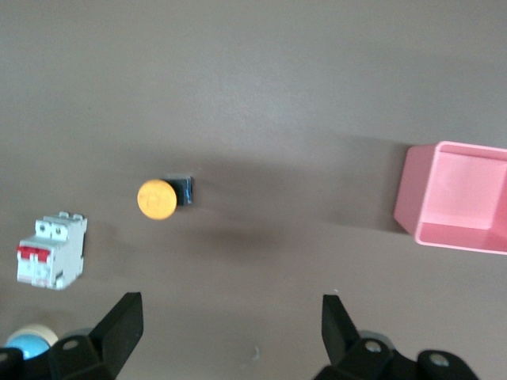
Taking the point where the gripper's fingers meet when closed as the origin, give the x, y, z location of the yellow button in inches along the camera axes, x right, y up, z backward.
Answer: (-3.3, 2.0, -5.2)
